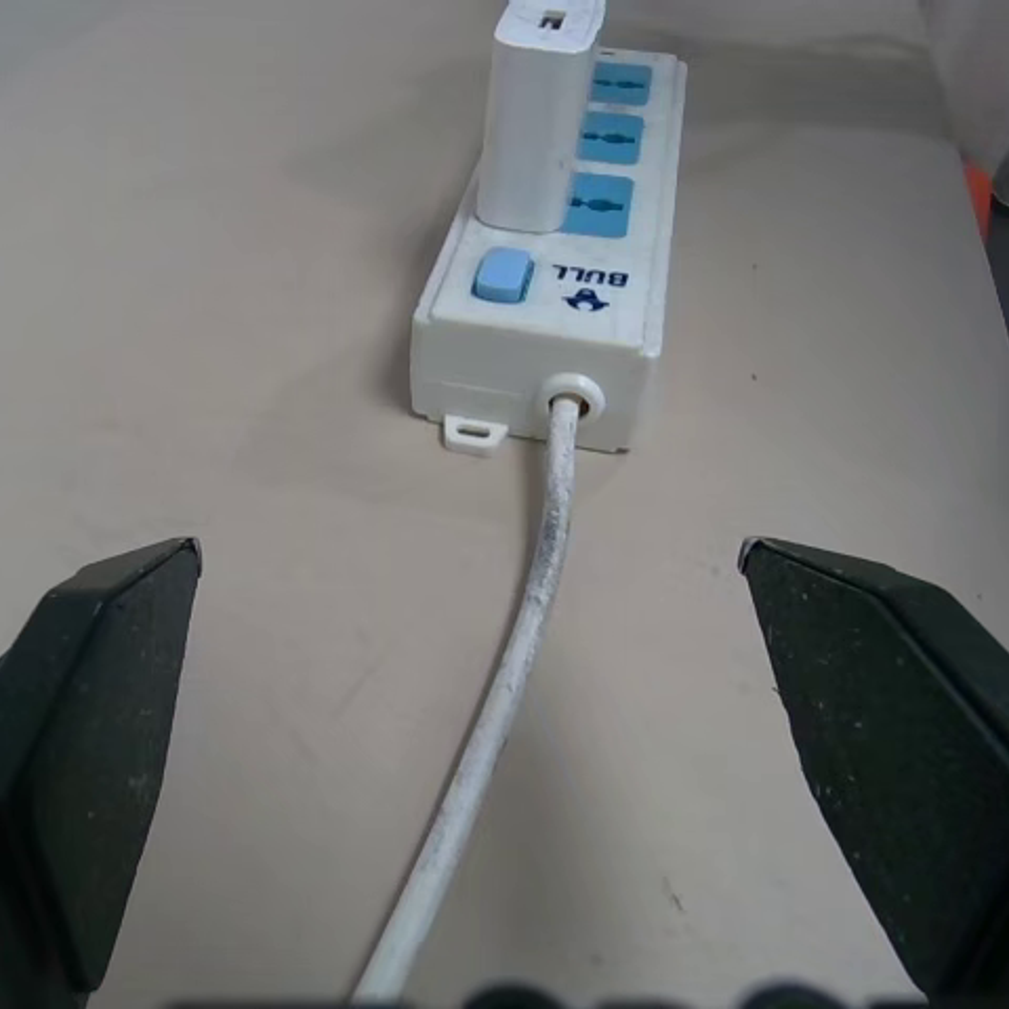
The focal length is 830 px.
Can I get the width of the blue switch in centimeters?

1.2 cm

